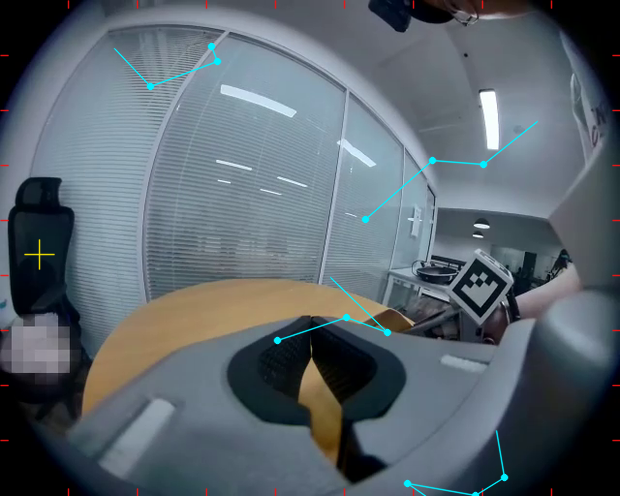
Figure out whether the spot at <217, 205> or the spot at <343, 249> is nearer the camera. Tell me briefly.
Pretty sure it's the spot at <217, 205>.
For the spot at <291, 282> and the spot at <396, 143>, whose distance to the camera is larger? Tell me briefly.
The spot at <396, 143> is further away.
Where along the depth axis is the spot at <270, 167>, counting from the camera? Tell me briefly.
Somewhere near 77.4 centimetres.
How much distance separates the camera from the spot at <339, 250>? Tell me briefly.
The camera is 116.2 centimetres from the spot at <339, 250>.
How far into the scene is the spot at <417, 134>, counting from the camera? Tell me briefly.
It's roughly 182.1 centimetres from the lens.
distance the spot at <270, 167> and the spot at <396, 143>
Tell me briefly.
Looks like 170.4 centimetres.
